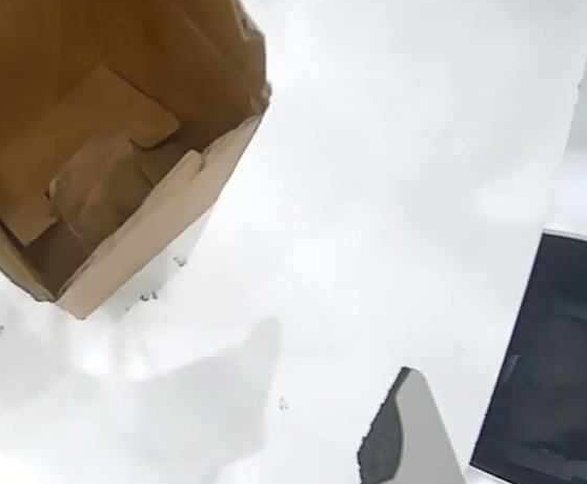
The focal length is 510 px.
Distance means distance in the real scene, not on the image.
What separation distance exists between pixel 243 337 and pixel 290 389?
0.102 ft

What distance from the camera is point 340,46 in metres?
0.26

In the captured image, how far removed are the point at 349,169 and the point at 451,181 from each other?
4.7cm

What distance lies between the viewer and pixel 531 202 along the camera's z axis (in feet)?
0.90

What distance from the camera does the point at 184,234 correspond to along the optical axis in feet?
0.73

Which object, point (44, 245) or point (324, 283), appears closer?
point (44, 245)

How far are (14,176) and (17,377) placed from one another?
8.5 centimetres

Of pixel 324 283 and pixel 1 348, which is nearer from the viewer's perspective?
pixel 1 348

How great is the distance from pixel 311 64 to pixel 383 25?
3.9 cm

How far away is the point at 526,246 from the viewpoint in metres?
0.27

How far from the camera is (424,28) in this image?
0.28m

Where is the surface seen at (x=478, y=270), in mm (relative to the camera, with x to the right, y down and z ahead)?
(80, 15, 260)

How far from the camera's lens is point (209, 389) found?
0.21 metres

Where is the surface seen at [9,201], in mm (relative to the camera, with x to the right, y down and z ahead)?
(-115, -20, 196)

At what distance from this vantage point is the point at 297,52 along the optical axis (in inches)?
10.03

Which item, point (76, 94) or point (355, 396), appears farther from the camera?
point (355, 396)

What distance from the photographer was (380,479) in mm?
99

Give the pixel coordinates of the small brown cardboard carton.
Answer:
(24, 60)
